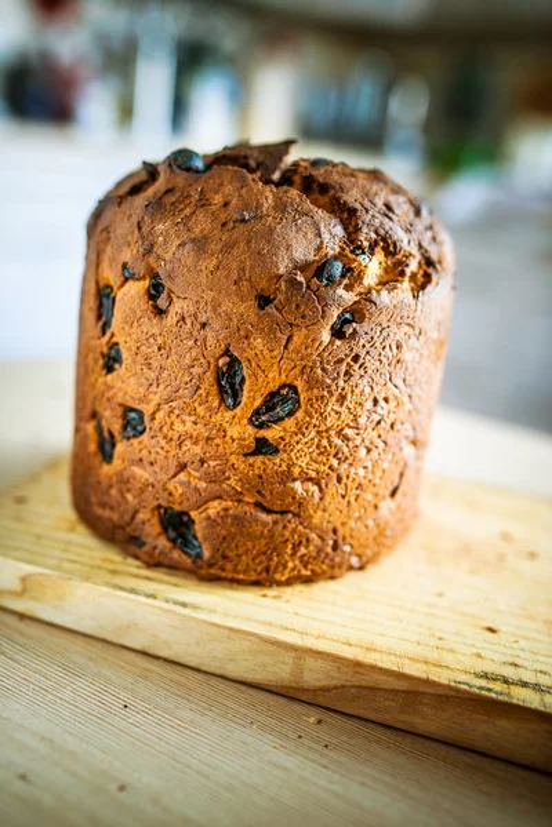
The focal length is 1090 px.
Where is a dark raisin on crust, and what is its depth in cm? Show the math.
Pixel: (231, 379)
Endpoints: (228, 350), (232, 410)
Size in pixels = √((232 - 228)² + (410 - 350)²) = 60 px
True size ≈ 1.8 cm
Depth = focal length × true size / size in pixels = 1090 × 1.8 / 60 = 32.7 cm
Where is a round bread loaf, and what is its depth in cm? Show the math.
Pixel: (258, 365)
Endpoints: (225, 576), (287, 142)
Size in pixels = √((287 - 225)² + (576 - 142)²) = 438 px
True size ≈ 13.8 cm
Depth = focal length × true size / size in pixels = 1090 × 13.8 / 438 = 34.3 cm
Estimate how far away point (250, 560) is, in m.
0.356
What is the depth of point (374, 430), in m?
0.353
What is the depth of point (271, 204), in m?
0.329
